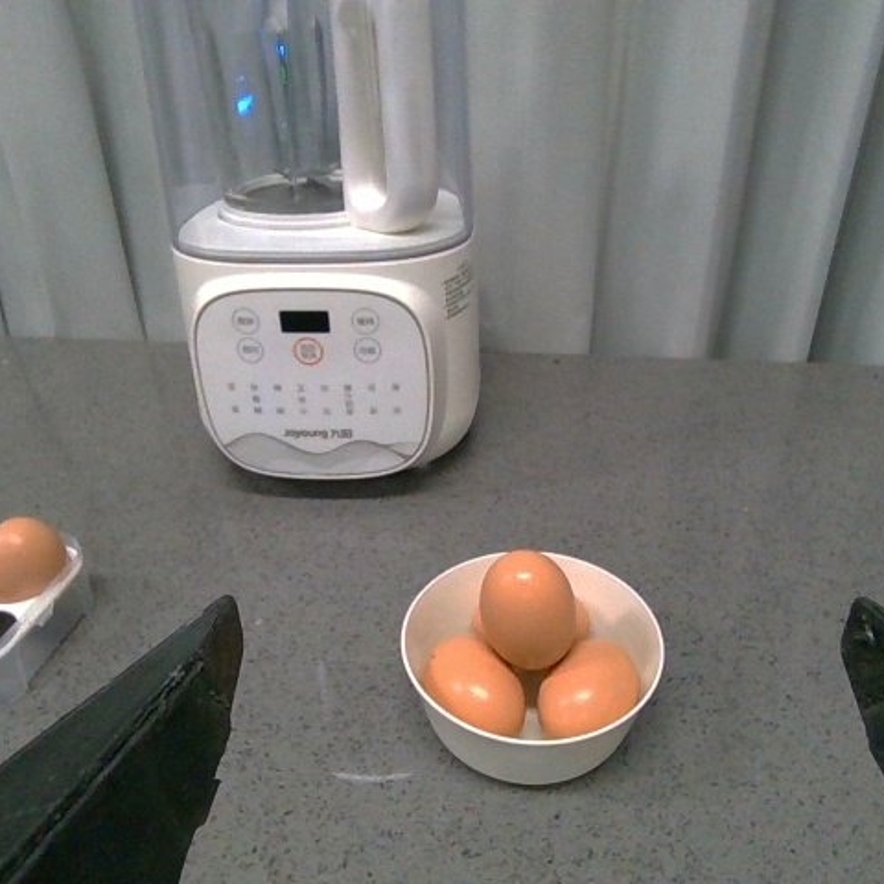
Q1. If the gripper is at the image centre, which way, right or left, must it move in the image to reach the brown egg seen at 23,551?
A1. Left.

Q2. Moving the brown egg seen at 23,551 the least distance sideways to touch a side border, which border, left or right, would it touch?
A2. Left.

